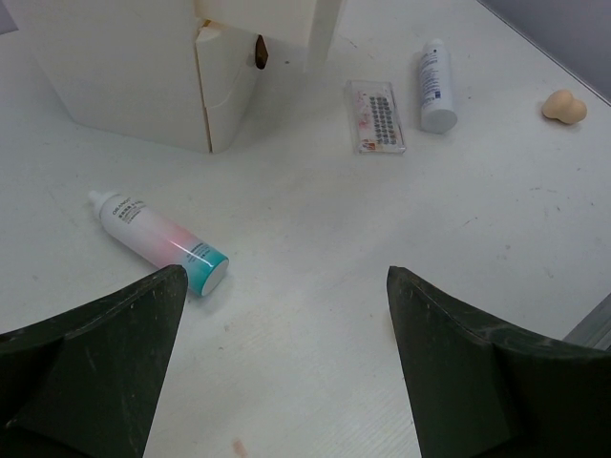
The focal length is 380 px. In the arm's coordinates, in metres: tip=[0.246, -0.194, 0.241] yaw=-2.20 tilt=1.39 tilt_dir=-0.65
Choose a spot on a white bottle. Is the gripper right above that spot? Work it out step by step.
White bottle: pixel (440, 118)
Where the gripper would land: (261, 368)
Gap right in the image ~ 0.210 m
Gap up in the image ~ 0.300 m
Image right, in the arm's axes = (cos(yaw), sin(yaw)) = (cos(-2.20), sin(-2.20)) = (-0.589, -0.808)
Image up, in the arm's axes = (-sin(yaw), cos(yaw)) = (0.808, -0.589)
Move = gap right * image right + gap up * image up = 0.210 * (-0.589, -0.808) + 0.300 * (0.808, -0.589) = (0.119, -0.346) m
Target = tip + move = (0.246, -0.194) + (0.119, -0.346) = (0.365, -0.540) m
Distance to move = sqrt(0.119**2 + (-0.346)**2) = 0.366 m
Lined up (within 0.02 m)? 0.366 >= 0.02, so no
